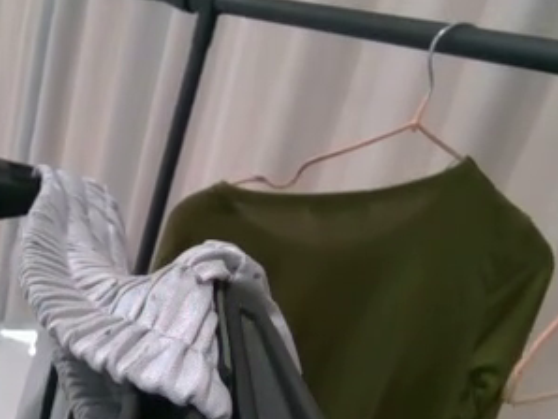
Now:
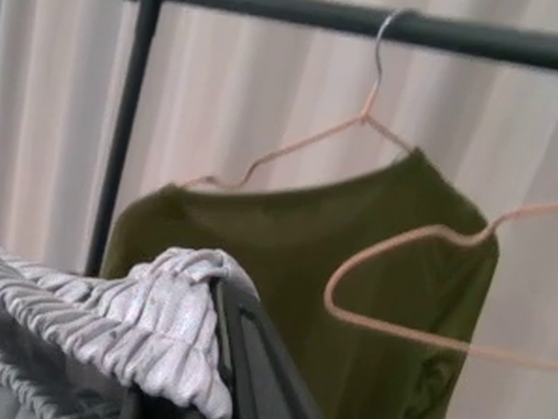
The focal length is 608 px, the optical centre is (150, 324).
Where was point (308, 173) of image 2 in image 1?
[356, 176]
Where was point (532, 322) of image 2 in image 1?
out of view
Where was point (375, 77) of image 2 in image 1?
[426, 87]
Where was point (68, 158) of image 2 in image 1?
[114, 163]
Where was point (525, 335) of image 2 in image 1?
out of view
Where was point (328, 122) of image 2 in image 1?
[375, 132]
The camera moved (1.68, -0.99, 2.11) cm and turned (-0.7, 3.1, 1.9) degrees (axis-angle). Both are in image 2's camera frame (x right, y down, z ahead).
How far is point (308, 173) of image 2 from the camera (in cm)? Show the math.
In image 1: (356, 176)
Lens distortion: small
Without the rotation = (356, 176) rotated by (0.7, -3.1, -1.9) degrees = (315, 164)
Parallax in y = 164 - 173 = -9 px, too small to triangulate
Depth ≈ 128.6 cm
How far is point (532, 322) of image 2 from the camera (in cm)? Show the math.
In image 1: out of view, so can't triangulate
Depth ≈ 104.3 cm
